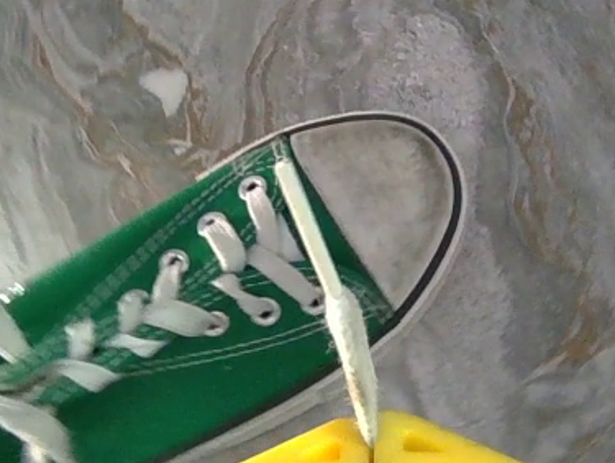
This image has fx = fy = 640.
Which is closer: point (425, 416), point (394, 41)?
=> point (425, 416)
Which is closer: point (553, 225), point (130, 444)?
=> point (130, 444)
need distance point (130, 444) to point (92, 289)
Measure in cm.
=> 4.9
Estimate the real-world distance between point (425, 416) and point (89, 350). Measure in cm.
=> 12.3
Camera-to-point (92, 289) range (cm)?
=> 21.1
